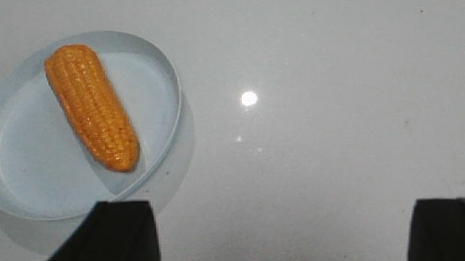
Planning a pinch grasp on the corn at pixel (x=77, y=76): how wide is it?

About 4.2 centimetres.

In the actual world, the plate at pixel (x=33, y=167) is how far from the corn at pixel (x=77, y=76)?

I'd say 8.7 centimetres.

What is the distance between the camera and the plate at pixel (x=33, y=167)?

41.8 centimetres or so.

